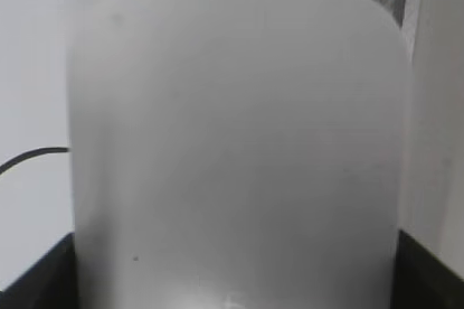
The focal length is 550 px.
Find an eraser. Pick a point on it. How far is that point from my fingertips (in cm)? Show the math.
Where the fingertips would meet: pixel (233, 266), depth ≈ 12.1 cm
Eraser: pixel (236, 160), depth ≈ 10.1 cm
Ahead = object depth - fingertip depth = 10.1 - 12.1 = -2.0 cm
Right of the fingertips ≈ 0.1 cm
Down from the fingertips ≈ -2.4 cm
Distance = √(ahead² + right² + down²) = √((-2.0)² + 0.1² + (-2.4)²) = 3.1 cm
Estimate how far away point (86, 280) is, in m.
0.106
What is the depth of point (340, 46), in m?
0.098
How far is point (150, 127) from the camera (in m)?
0.100
